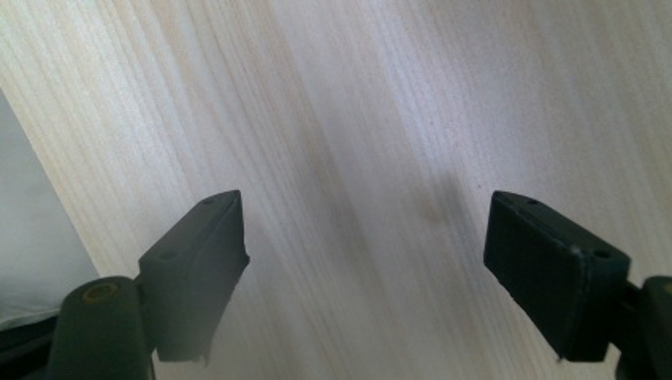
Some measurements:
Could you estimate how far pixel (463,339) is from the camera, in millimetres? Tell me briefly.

Looking through the camera, pixel (463,339) is about 134 mm away.

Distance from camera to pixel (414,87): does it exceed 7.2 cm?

yes

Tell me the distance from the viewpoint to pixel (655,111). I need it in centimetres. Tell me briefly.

Pixel (655,111) is at a depth of 11.3 cm.

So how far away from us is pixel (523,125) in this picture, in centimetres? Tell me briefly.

Pixel (523,125) is at a depth of 11.7 cm.

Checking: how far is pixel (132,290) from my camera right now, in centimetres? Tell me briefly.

The depth of pixel (132,290) is 6.4 cm.

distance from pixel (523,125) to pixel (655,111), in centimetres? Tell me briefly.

Between pixel (523,125) and pixel (655,111), the distance is 4.2 cm.

